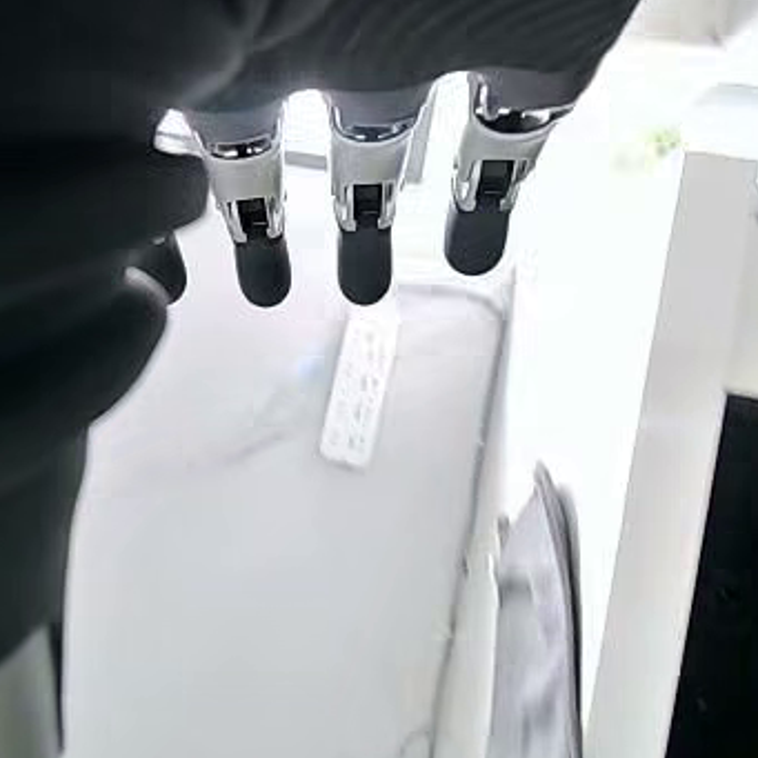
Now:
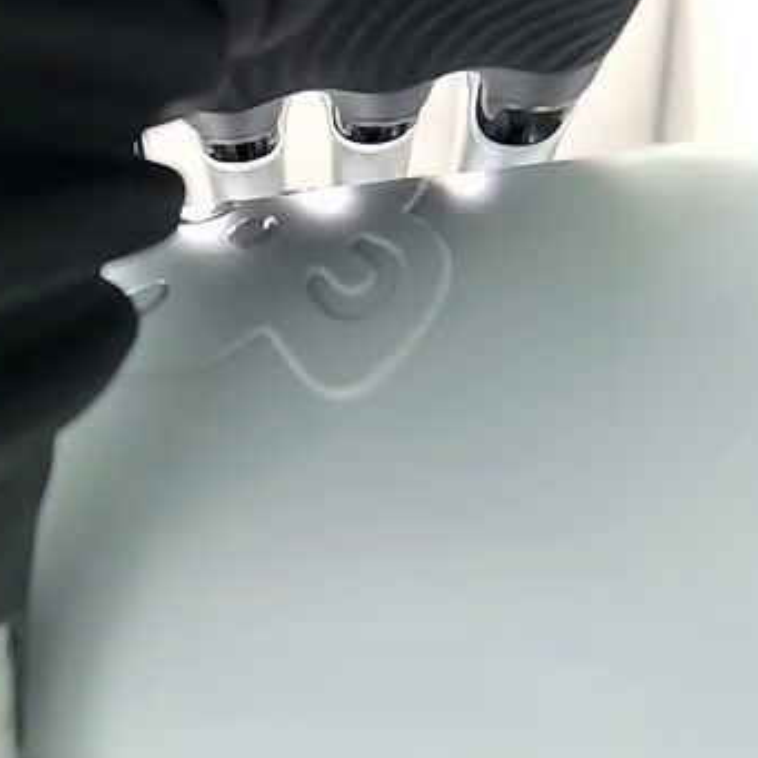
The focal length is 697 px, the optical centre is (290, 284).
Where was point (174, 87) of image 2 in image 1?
on the gripper
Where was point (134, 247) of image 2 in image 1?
on the gripper
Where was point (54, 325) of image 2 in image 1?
on the gripper
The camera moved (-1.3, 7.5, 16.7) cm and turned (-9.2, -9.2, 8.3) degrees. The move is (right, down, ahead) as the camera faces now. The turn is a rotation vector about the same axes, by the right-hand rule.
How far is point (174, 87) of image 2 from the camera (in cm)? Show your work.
In image 1: it moves with the camera, so can't triangulate
Estimated depth ≈ 6.6 cm
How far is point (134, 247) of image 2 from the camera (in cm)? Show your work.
In image 1: it moves with the camera, so can't triangulate
Estimated depth ≈ 7.0 cm
